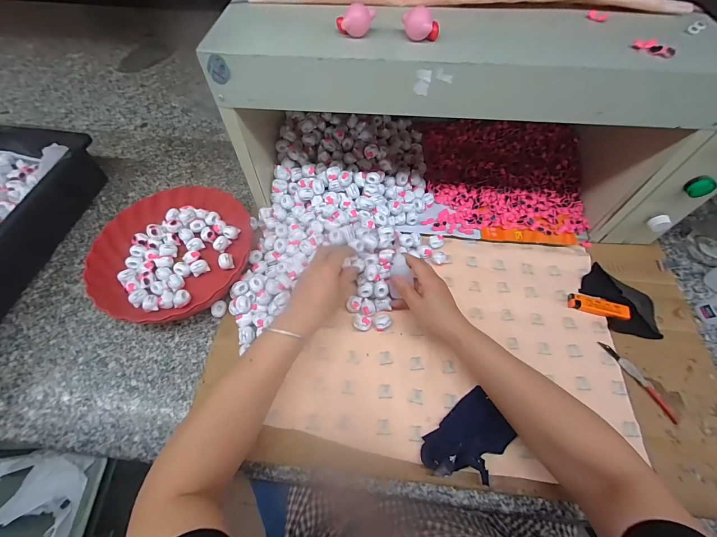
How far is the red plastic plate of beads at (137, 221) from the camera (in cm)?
51.6
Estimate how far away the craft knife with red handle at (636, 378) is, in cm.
43.1
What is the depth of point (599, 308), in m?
0.47
